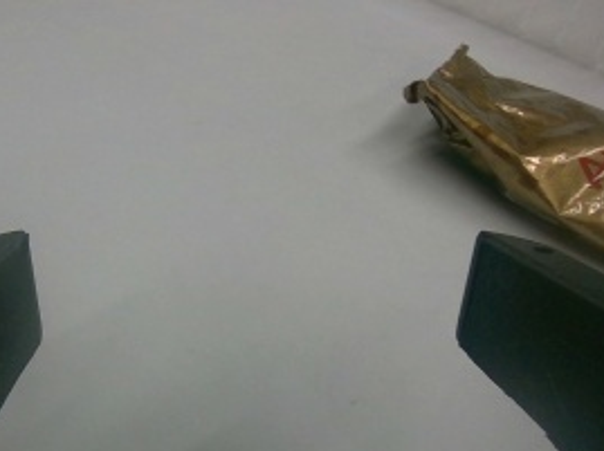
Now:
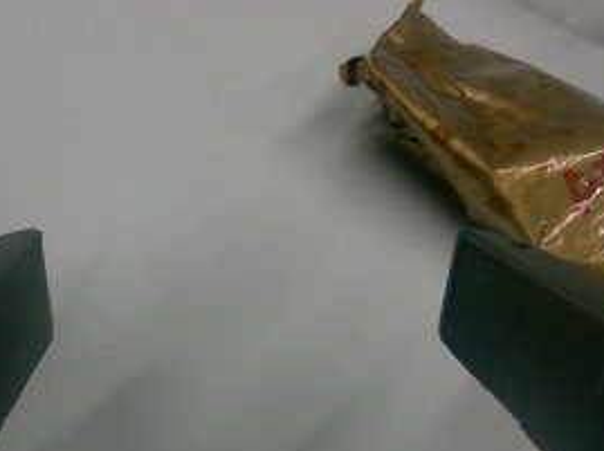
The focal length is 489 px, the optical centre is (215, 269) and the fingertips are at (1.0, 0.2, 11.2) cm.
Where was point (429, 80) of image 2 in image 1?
[473, 99]
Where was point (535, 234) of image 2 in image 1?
[557, 202]
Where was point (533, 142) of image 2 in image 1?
[554, 139]
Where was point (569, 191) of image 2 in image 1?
[583, 171]
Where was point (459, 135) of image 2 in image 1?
[496, 133]
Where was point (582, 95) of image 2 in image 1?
[599, 112]
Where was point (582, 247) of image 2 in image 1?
[594, 212]
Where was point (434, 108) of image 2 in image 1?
[477, 115]
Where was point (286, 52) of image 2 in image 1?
[357, 86]
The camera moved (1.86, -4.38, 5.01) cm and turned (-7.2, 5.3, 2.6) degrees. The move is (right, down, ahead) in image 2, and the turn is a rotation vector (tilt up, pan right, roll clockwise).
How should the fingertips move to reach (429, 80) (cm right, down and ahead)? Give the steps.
Same point in image 1: (473, 99)
Lens distortion: small
Corrected for the turn = (473, 99) rotated by (7.2, -5.3, -2.6) degrees = (420, 25)
Parallax in y = 25 - 80 = -55 px
Pixels from centre = 25 - 269 = -244 px
Depth = (focal length · move down - pixels from centre · move ahead) / parallax = (489 · (-4.38) - (-244) · 5.01) / (-55) = (-2141.82 - (-1222.44)) / (-55) = -919.38 / (-55) = 16.7 cm
Right of the camera = (x - centre x) · depth / focal length = (429 - 215) · 16.7 / 489 = 7.3 cm
Down from the camera = (y - centre y) · depth / focal length = (80 - 269) · 16.7 / 489 = -6.5 cm
Offset = (right, down, depth) - fingertips = (7.3, -6.5, 16.7) - (1.0, 0.2, 11.2) = (6.3, -6.7, 5.5) cm
Would the fingertips close on that exact spot? no
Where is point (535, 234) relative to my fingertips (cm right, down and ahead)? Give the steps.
Same point in image 1: (557, 202)
Lens distortion: small
Corrected for the turn = (557, 202) rotated by (7.2, -5.3, -2.6) degrees = (497, 130)
Parallax in y = 130 - 234 = -104 px
Pixels from centre = 130 - 269 = -139 px
Depth = (focal length · move down - pixels from centre · move ahead) / parallax = (489 · (-4.38) - (-139) · 5.01) / (-104) = (-2141.82 - (-696.39)) / (-104) = -1445.43 / (-104) = 13.9 cm
Right of the camera = (x - centre x) · depth / focal length = (535 - 215) · 13.9 / 489 = 9.1 cm
Down from the camera = (y - centre y) · depth / focal length = (234 - 269) · 13.9 / 489 = -1.0 cm
Offset = (right, down, depth) - fingertips = (9.1, -1.0, 13.9) - (1.0, 0.2, 11.2) = (8.1, -1.2, 2.7) cm
Would the fingertips close on that exact spot? no
